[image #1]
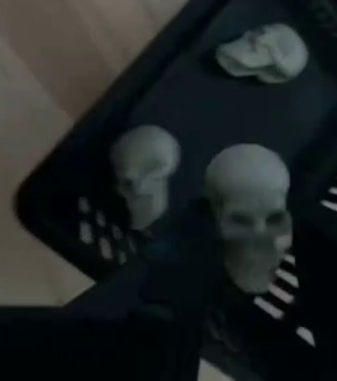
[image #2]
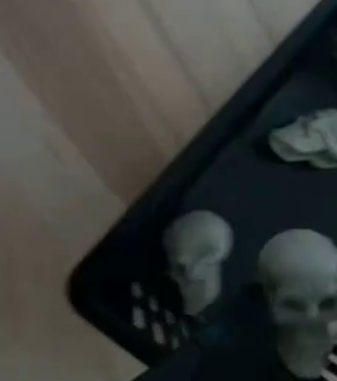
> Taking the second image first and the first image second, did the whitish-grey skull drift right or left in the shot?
left
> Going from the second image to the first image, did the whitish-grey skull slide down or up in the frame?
up
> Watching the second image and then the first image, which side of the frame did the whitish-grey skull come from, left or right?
right
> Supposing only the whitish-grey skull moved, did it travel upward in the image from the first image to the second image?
no
